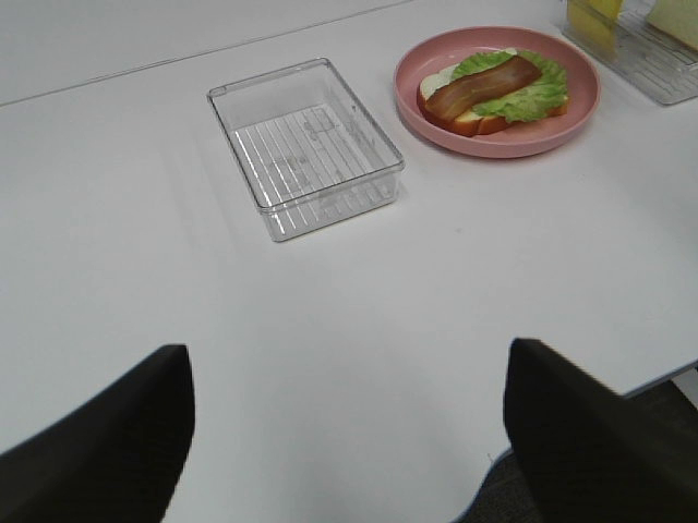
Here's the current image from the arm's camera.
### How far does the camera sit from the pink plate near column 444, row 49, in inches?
24.8 in.

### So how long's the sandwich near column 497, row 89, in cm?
15.5 cm.

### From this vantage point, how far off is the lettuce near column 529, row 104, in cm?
53.9 cm.

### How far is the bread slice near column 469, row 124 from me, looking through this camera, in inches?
21.0 in.

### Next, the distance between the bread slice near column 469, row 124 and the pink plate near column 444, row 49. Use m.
0.144 m.

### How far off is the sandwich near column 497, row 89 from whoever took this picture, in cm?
54.5 cm.

